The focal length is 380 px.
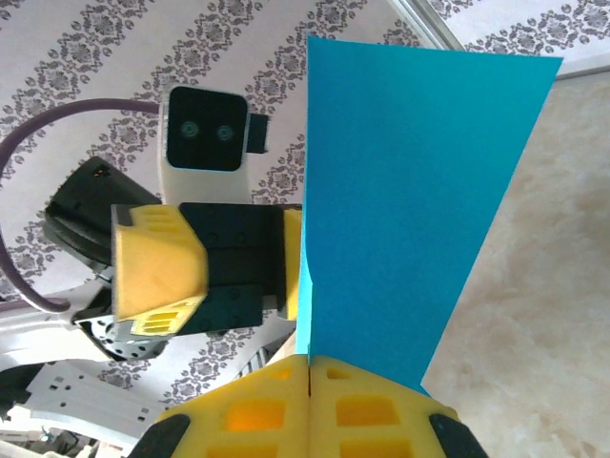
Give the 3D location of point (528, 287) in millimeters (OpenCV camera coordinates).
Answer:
(250, 61, 416)

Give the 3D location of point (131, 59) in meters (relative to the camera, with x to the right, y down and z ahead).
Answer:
(-0.306, -0.304, 0.652)

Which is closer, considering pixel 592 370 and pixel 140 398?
pixel 592 370

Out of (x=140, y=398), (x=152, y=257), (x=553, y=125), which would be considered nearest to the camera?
(x=152, y=257)

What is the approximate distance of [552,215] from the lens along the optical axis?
0.452m

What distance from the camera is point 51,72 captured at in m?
0.632

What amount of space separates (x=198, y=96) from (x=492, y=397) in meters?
0.379

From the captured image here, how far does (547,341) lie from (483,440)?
113 mm

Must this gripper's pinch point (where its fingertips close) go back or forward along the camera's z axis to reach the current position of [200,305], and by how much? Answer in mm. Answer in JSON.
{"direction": "forward", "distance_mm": 101}

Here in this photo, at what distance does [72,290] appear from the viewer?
34.8cm

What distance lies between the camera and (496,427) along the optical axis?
34.8 cm

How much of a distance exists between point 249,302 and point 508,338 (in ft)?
1.047

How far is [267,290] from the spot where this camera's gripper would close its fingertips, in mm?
125

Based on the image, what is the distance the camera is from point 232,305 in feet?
0.664

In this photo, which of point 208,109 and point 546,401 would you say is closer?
point 208,109

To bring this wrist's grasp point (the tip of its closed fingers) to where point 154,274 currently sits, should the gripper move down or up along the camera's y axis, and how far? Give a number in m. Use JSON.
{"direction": "up", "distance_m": 0.021}

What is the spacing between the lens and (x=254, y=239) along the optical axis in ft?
0.688

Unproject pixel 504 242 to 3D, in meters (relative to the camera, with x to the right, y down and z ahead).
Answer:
(0.259, 0.013, 0.483)

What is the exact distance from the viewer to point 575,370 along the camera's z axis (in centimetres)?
32.7

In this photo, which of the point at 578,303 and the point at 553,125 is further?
the point at 553,125

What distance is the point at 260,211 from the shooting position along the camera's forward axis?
0.695ft

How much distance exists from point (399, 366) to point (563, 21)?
0.668 metres

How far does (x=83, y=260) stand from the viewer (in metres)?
0.275

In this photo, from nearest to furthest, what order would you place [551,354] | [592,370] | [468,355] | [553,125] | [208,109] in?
[208,109] < [592,370] < [551,354] < [468,355] < [553,125]

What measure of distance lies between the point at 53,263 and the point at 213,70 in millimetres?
464

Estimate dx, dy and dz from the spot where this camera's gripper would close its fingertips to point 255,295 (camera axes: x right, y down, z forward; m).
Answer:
(-0.028, -0.001, 0.115)
